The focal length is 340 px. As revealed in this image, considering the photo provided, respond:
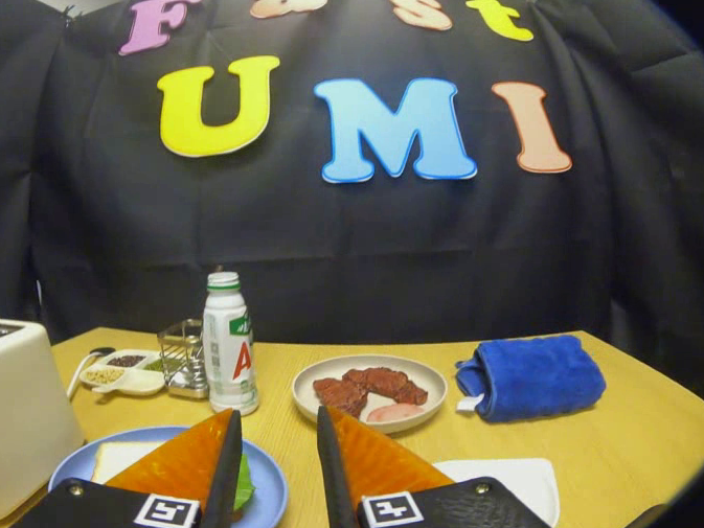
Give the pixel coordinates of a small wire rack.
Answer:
[182, 359]

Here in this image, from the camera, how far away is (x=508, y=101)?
2.181 ft

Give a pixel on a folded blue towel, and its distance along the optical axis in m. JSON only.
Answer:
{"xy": [530, 377], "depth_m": 0.348}

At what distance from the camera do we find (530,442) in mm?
292

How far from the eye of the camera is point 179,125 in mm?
653

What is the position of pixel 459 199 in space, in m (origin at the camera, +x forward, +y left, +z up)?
(0.689, -0.237, 0.157)

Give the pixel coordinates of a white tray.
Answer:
(525, 483)

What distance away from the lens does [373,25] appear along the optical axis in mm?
654

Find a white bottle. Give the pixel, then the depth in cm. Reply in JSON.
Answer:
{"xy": [228, 346], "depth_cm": 35.9}

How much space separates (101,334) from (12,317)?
0.345 meters

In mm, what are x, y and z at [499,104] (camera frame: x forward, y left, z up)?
(665, -379, 432)

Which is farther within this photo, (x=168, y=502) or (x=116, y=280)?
(x=116, y=280)

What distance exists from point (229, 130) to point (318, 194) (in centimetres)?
26.8

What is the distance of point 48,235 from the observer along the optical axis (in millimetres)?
636

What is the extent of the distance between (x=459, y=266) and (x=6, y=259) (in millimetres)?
1145

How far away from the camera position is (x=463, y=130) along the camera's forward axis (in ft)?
2.203

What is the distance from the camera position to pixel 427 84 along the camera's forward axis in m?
0.665

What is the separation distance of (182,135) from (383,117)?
460mm

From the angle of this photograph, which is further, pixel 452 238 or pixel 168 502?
pixel 452 238

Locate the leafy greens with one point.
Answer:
(243, 489)

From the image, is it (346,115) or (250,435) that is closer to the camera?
(250,435)

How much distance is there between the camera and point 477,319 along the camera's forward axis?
2.340 feet
